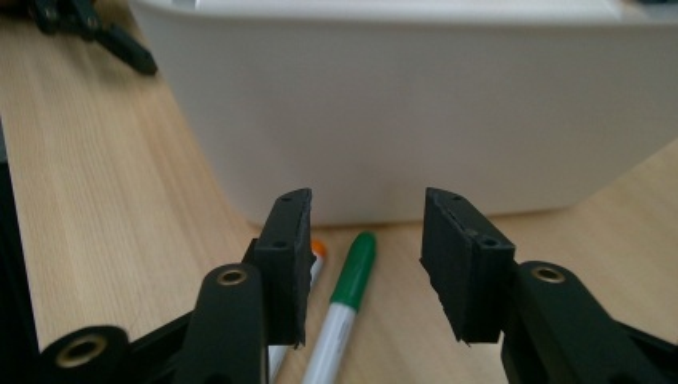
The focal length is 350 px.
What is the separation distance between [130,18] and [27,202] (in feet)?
0.62

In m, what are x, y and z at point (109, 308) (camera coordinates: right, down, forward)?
(-0.124, 0.063, 0.187)

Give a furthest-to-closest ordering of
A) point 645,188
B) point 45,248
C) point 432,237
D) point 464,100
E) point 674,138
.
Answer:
point 645,188 → point 45,248 → point 674,138 → point 464,100 → point 432,237

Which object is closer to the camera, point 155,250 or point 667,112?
point 667,112

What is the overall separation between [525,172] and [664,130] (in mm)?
60

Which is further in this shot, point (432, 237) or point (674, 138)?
point (674, 138)

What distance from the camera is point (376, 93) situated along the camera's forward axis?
11.4 centimetres

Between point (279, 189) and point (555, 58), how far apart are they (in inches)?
4.73

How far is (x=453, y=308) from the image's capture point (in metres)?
0.08

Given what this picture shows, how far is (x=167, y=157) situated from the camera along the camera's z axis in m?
0.24

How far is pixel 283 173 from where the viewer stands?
0.15 meters

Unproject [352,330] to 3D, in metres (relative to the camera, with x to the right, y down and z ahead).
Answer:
(0.008, 0.076, 0.190)

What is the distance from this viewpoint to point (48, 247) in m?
0.20

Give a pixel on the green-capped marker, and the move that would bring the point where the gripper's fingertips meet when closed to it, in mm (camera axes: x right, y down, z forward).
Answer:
(352, 280), offset (-1, 42, 78)

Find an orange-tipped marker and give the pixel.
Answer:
(317,248)

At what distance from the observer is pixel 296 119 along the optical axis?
0.12 m

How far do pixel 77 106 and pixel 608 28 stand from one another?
31.4 centimetres

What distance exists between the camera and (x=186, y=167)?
0.775ft

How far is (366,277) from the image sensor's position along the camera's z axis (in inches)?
7.72
